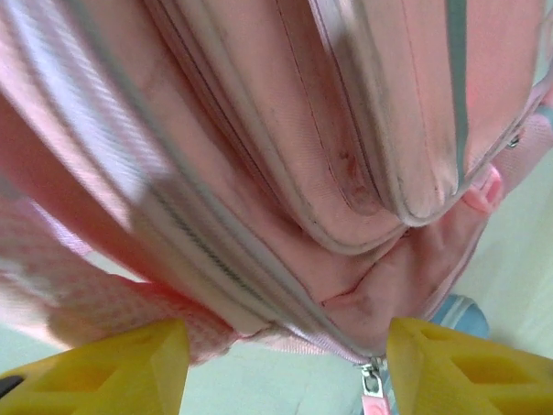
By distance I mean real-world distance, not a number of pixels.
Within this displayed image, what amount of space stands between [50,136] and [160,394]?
0.058 m

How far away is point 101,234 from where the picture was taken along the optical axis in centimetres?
8.8

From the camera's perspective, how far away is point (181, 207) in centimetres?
8.2

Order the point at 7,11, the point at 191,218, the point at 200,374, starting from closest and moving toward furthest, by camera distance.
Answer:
the point at 7,11
the point at 191,218
the point at 200,374

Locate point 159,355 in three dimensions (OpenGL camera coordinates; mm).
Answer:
(-25, -31, -76)

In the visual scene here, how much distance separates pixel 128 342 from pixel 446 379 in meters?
0.063

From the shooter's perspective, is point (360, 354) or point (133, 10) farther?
point (360, 354)

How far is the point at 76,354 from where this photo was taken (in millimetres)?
73

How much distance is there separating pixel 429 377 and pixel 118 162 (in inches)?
2.94

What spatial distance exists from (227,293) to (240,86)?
0.054 metres

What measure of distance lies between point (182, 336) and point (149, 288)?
0.58 inches

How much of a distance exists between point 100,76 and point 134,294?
0.158 feet

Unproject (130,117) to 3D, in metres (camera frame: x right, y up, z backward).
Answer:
(-0.029, 0.018, -0.072)

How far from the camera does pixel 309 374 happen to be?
25.5cm

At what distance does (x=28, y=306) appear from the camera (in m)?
0.070

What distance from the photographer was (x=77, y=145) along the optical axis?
0.072 metres

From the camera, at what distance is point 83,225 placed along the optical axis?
0.088 metres

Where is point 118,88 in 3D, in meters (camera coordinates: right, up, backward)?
(-0.031, 0.023, -0.070)

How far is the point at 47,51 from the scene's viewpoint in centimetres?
6.4

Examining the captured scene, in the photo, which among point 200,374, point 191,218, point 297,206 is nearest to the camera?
point 191,218

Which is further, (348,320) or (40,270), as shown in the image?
(348,320)

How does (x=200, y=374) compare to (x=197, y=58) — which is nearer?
(x=197, y=58)

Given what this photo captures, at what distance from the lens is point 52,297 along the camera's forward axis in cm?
7.2
